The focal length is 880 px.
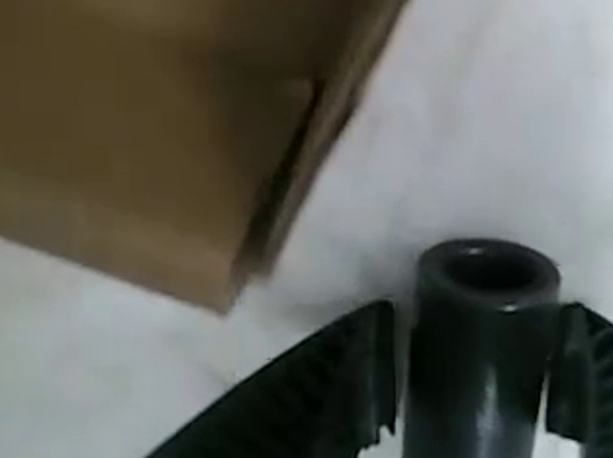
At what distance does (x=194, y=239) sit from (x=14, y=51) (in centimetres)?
3.3

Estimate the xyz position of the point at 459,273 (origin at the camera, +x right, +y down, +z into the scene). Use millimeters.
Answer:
(20, 6, 113)

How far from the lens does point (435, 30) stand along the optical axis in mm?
104

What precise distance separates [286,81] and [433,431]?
5.0 cm

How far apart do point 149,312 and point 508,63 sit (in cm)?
6.0

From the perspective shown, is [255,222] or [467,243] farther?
[467,243]

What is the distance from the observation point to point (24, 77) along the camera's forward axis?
0.090m

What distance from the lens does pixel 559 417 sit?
11.0 centimetres

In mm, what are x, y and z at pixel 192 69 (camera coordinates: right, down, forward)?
(-13, -18, 104)

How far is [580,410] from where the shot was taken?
4.06 inches

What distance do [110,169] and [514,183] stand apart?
5.3 centimetres

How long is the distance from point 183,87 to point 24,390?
61mm

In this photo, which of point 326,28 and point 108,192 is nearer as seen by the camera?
point 108,192

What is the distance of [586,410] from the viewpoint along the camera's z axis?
3.96 inches

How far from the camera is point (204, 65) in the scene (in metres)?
0.106

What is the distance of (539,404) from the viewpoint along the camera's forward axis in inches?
4.61

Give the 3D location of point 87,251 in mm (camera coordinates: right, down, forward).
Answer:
(-18, 2, 77)

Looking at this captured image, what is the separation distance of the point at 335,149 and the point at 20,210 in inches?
1.82

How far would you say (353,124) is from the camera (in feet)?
0.364

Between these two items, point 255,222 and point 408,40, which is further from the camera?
point 408,40

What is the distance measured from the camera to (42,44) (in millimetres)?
98

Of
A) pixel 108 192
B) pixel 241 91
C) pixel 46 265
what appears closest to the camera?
pixel 108 192

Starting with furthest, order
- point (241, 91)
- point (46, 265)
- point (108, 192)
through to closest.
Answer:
1. point (46, 265)
2. point (241, 91)
3. point (108, 192)
